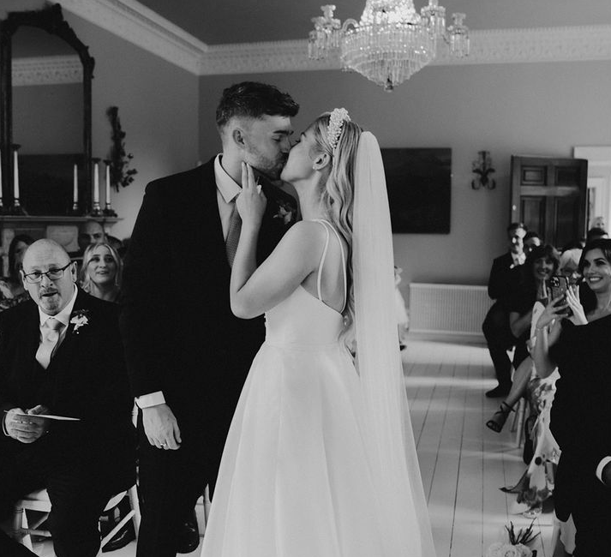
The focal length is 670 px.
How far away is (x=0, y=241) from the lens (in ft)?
16.7

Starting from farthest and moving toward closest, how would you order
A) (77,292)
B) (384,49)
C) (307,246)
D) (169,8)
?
1. (169,8)
2. (384,49)
3. (77,292)
4. (307,246)

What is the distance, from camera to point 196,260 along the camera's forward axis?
1961mm

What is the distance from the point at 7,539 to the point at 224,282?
3.59ft

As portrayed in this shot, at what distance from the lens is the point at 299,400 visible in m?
1.92

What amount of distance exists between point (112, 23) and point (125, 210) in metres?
1.93

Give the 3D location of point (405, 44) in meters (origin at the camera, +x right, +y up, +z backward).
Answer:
(0.73, 1.70, -4.84)

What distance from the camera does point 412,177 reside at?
8.38 meters

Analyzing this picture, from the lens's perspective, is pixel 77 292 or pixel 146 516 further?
pixel 77 292

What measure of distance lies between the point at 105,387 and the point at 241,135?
1071 mm

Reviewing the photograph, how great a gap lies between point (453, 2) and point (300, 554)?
6.37 m

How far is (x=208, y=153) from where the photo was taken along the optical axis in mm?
9185

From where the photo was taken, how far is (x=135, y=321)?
1.90 m

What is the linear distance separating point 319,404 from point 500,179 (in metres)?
6.89

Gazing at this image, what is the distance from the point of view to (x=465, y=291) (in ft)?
27.4

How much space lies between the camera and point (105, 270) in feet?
11.7

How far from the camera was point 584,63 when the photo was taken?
26.0ft

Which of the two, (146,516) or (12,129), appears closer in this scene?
(146,516)

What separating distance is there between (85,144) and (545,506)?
5.04m

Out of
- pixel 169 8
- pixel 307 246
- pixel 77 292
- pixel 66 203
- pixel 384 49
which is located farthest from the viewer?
pixel 169 8

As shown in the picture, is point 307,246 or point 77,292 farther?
point 77,292

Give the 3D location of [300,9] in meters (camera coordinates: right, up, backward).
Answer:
(-0.06, 2.89, -7.15)

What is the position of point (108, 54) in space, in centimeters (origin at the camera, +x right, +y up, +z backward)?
(-201, 228, -676)
